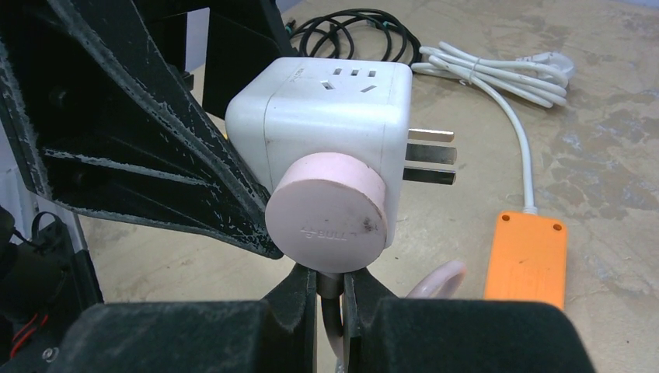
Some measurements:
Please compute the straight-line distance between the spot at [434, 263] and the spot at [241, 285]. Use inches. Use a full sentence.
Measured in 3D, the distance from the spot at [434, 263] to the spot at [241, 285] is 7.2 inches.
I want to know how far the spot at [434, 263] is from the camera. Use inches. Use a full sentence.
From the viewpoint of this photo, the spot at [434, 263] is 11.6 inches away.
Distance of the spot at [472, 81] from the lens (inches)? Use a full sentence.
The spot at [472, 81] appears at a camera distance of 15.1 inches.
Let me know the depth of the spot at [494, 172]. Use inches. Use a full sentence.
From the lens, the spot at [494, 172] is about 13.0 inches away.
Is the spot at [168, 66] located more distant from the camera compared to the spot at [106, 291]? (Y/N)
N
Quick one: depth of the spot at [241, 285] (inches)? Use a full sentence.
The camera sees the spot at [241, 285] at a depth of 12.9 inches.
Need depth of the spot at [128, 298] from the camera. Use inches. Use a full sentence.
The camera is separated from the spot at [128, 298] by 13.8 inches.
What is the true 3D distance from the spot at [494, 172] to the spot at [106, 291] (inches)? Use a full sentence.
The estimated distance from the spot at [106, 291] to the spot at [494, 172] is 16.8 inches.
